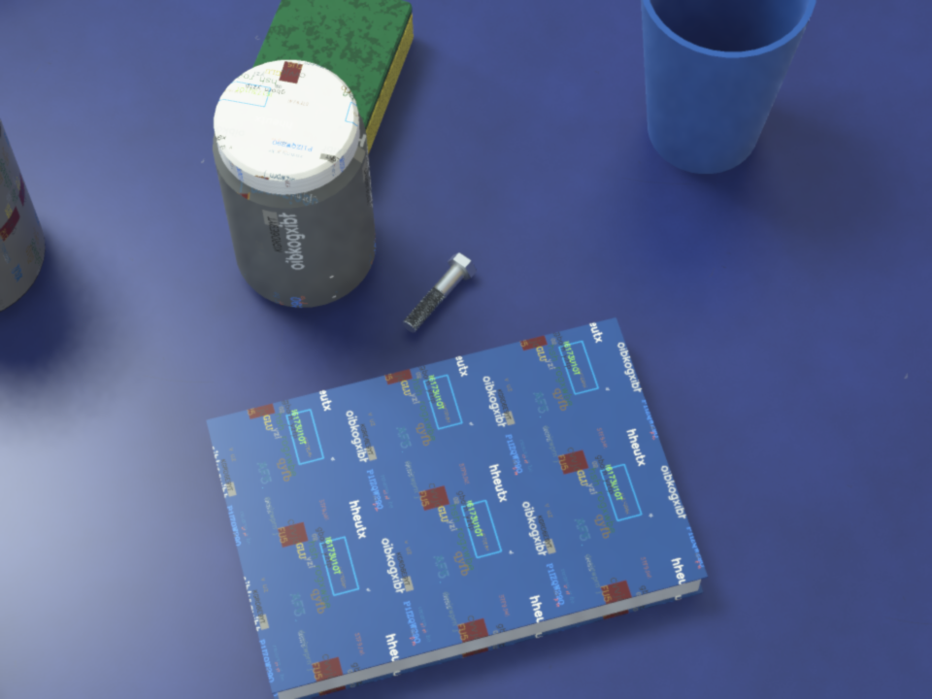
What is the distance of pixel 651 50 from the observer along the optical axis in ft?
3.017

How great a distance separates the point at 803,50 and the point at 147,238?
13.53 inches

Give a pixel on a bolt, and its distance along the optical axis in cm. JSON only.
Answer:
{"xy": [440, 290], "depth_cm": 95.2}

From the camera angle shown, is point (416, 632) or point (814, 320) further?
point (814, 320)

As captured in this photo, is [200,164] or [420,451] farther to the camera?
[200,164]

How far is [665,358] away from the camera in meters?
0.946

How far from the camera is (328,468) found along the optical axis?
0.899 metres

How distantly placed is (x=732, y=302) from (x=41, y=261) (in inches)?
13.00

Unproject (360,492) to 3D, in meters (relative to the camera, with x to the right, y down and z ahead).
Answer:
(-0.047, 0.063, 0.894)

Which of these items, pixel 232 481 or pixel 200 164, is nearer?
pixel 232 481

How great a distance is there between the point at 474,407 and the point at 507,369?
0.080 ft

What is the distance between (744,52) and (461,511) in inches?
9.32

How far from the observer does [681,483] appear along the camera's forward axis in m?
0.917

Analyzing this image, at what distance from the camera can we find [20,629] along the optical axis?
0.887 metres

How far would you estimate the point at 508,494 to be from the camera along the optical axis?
89.3 centimetres

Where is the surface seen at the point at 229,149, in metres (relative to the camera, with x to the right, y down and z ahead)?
(-0.101, -0.086, 0.863)

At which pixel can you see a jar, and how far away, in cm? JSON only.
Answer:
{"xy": [295, 183], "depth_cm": 86.0}

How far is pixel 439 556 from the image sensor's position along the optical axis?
2.886 feet

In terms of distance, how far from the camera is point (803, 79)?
3.339 ft
